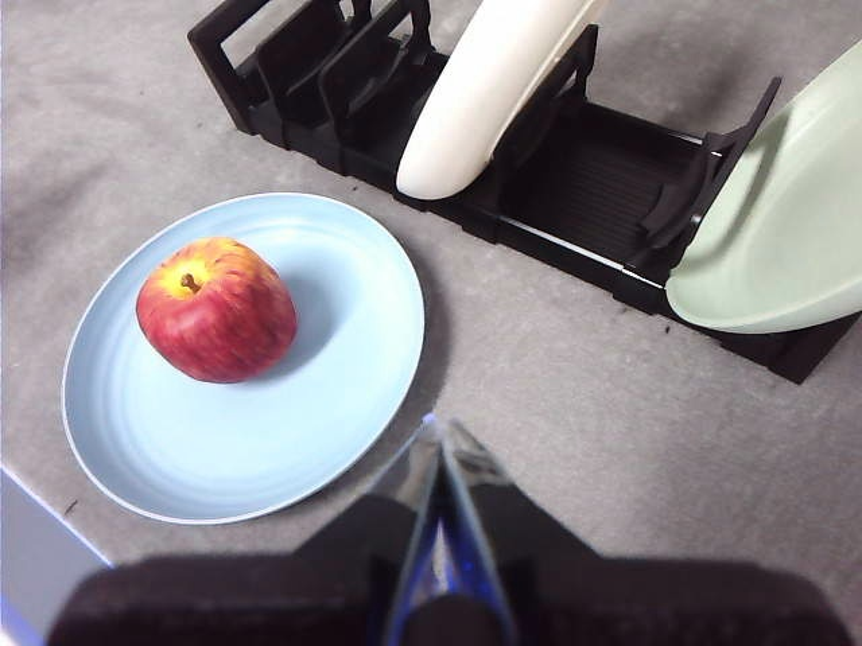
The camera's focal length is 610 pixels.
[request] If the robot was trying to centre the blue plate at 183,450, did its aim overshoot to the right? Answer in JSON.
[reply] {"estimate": "yes"}
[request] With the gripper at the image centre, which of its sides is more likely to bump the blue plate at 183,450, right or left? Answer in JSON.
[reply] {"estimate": "left"}
